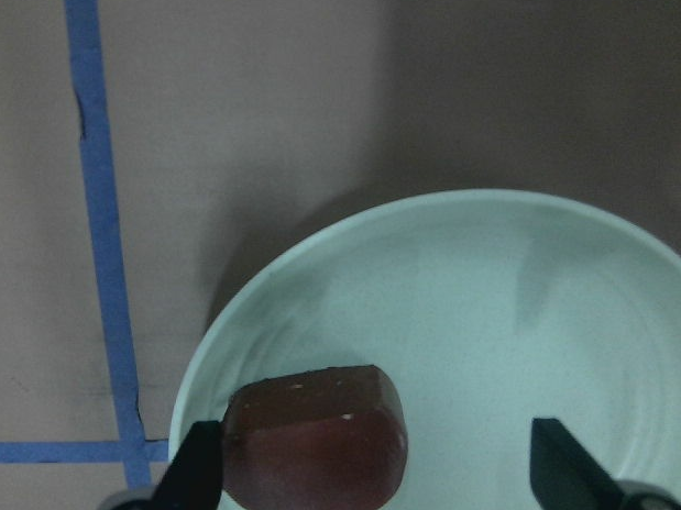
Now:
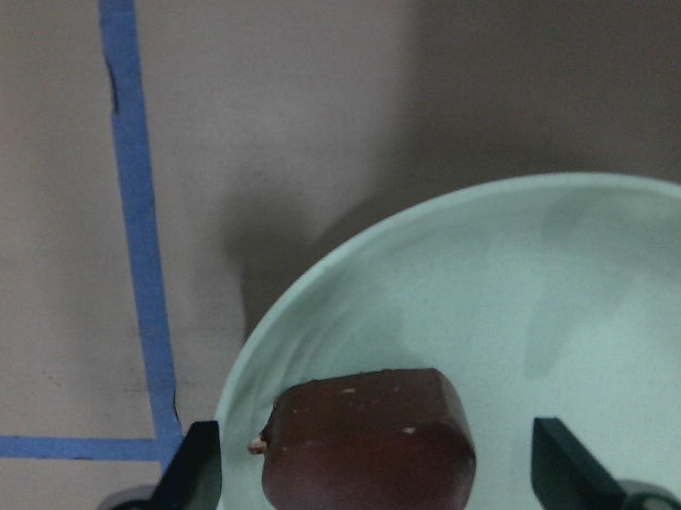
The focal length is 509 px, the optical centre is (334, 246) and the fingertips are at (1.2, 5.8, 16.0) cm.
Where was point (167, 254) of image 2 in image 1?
[130, 265]
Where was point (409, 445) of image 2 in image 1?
[347, 430]
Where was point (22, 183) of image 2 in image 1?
out of view
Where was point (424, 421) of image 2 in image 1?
[360, 408]
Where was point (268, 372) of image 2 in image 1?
[224, 372]
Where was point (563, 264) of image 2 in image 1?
[483, 270]
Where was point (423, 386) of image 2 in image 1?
[362, 379]
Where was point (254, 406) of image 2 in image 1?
[211, 404]
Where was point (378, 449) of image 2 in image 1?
[319, 435]
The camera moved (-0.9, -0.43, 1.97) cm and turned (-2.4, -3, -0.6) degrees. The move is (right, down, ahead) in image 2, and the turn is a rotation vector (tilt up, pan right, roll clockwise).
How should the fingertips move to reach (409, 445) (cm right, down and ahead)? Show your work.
Same point in image 1: (347, 430)
Lens distortion: small
Without the rotation = (347, 430) rotated by (2.4, 3, 0.6) degrees = (372, 407)
Parallax in y = 407 - 445 = -38 px
Pixels from centre = 407 - 246 = 161 px
Depth = (focal length * move down - pixels from centre * move ahead) / parallax = (509 * (-0.43) - 161 * 1.97) / (-38) = (-218.87 - 317.17) / (-38) = -536.04 / (-38) = 14.1 cm
Right of the camera = (x - centre x) * depth / focal length = (409 - 334) * 14.1 / 509 = 2.1 cm
Down from the camera = (y - centre y) * depth / focal length = (445 - 246) * 14.1 / 509 = 5.5 cm
From the fingertips = (right, down, depth) - fingertips = (2.1, 5.5, 14.1) - (1.2, 5.8, 16.0) = (0.9, -0.3, -1.9) cm
Between the fingers? yes
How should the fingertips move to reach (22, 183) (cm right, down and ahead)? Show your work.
Same point in image 1: out of view, so can't triangulate
Estimated depth ~ 15.8 cm
Right of the camera = (x - centre x) * depth / focal length = (22 - 334) * 15.8 / 509 = -9.7 cm
Down from the camera = (y - centre y) * depth / focal length = (183 - 246) * 15.8 / 509 = -2.0 cm
From the fingertips = (right, down, depth) - fingertips = (-9.7, -2.0, 15.8) - (1.2, 5.8, 16.0) = (-10.9, -7.8, -0.2) cm
Between the fingers? no
